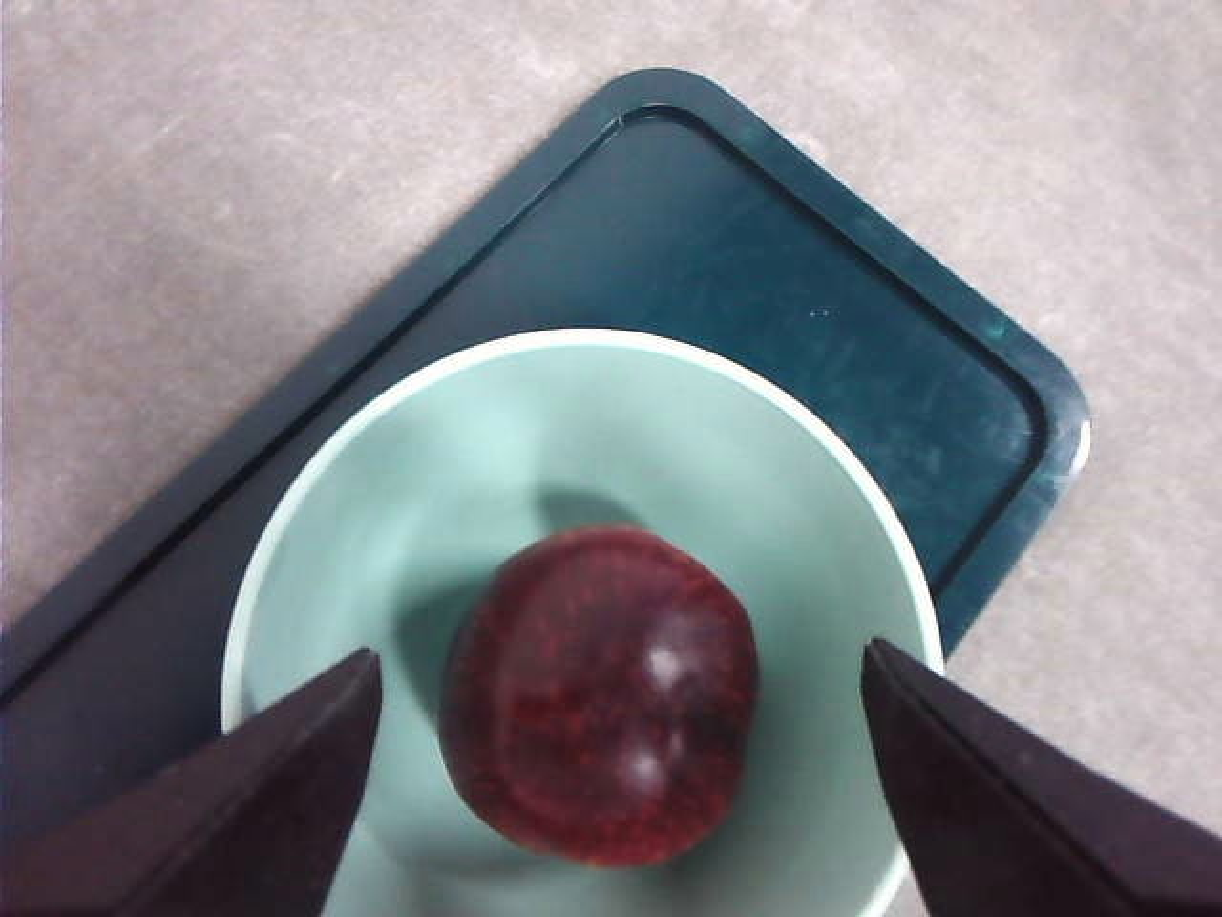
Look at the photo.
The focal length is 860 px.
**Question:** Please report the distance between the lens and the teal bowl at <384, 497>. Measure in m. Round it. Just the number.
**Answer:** 0.18

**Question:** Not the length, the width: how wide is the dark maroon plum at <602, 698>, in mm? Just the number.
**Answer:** 60

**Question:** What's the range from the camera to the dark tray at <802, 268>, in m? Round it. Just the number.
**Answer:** 0.24

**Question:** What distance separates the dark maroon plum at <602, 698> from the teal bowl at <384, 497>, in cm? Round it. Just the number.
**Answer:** 7

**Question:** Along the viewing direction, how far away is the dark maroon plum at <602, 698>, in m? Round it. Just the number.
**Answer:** 0.15

